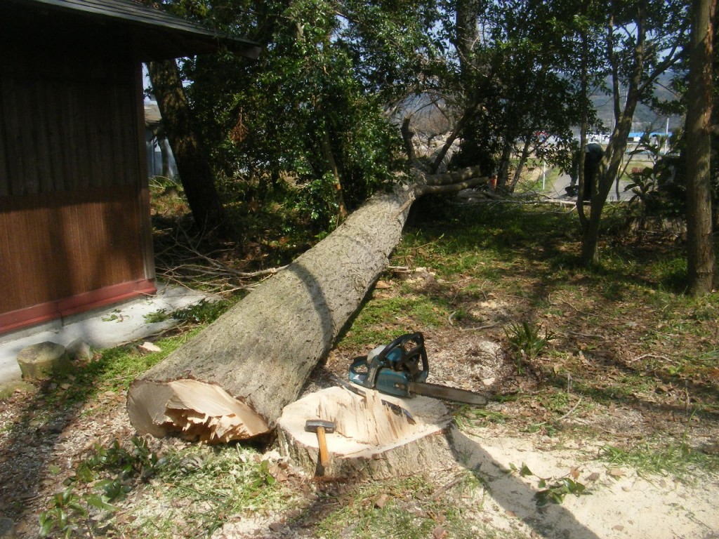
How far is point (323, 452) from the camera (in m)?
3.69
